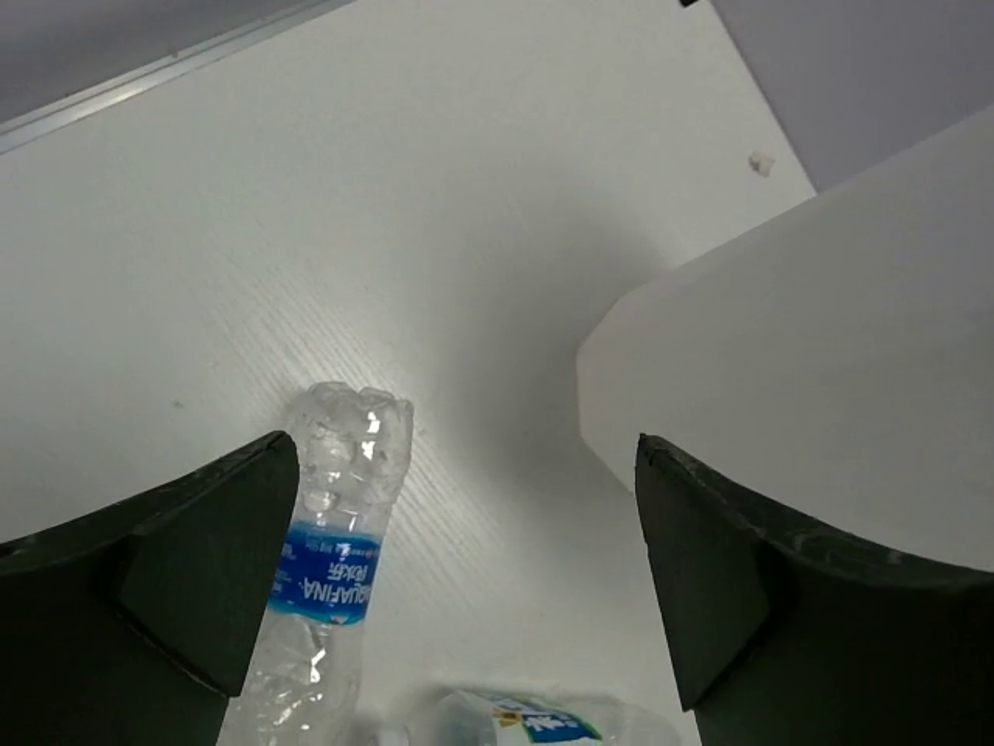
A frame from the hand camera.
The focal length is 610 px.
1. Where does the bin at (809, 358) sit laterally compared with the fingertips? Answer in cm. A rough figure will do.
Right by 14 cm.
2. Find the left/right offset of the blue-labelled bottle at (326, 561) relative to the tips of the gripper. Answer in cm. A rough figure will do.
Left by 7 cm.
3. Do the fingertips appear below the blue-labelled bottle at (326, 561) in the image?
No.
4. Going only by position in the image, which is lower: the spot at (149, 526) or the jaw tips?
The spot at (149, 526).
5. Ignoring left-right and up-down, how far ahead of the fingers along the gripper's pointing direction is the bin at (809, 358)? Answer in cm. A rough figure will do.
8 cm.
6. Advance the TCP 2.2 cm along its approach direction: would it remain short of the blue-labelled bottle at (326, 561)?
Yes.
